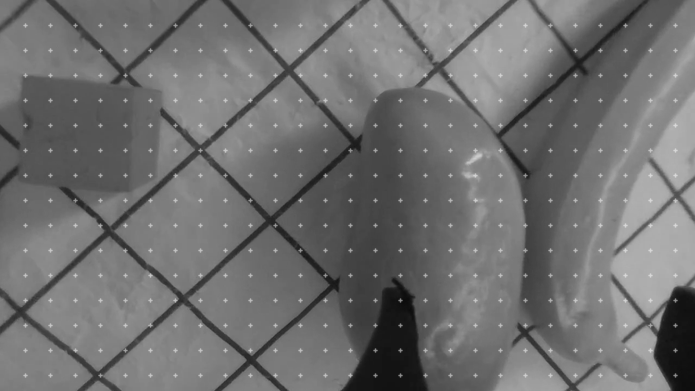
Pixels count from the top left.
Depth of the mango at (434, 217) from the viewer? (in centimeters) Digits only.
15.7

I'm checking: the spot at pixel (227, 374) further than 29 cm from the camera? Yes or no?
No.

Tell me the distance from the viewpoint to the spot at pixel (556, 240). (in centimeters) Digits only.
19.0

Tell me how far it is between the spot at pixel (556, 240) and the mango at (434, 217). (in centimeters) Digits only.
6.2

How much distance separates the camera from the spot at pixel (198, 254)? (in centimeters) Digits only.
20.0

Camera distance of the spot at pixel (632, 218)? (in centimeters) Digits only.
23.3

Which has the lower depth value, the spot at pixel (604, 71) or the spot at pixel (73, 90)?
spot at pixel (73, 90)

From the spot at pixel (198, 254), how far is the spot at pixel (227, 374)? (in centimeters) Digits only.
5.4

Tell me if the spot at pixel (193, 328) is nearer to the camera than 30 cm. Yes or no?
Yes.

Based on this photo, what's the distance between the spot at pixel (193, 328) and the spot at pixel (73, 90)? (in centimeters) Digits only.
10.4

